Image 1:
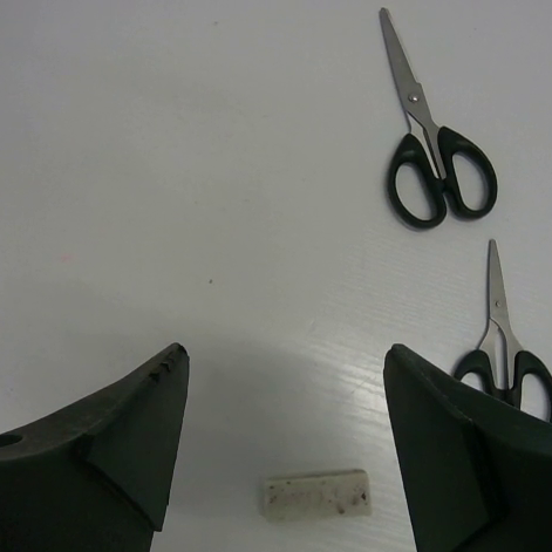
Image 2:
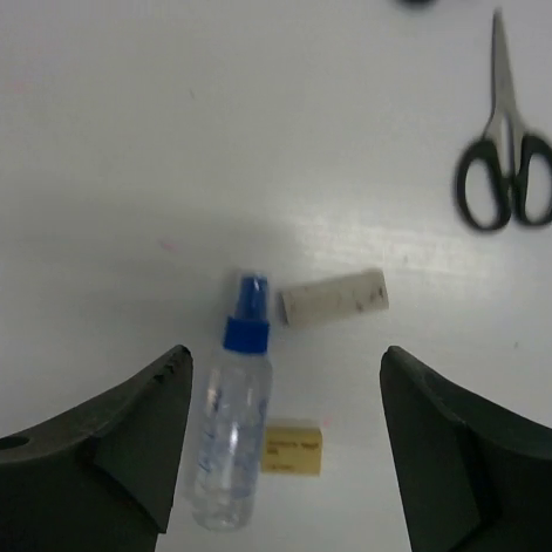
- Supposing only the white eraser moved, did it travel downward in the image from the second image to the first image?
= yes
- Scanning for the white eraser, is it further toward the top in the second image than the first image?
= yes
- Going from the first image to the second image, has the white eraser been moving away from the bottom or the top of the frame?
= the bottom
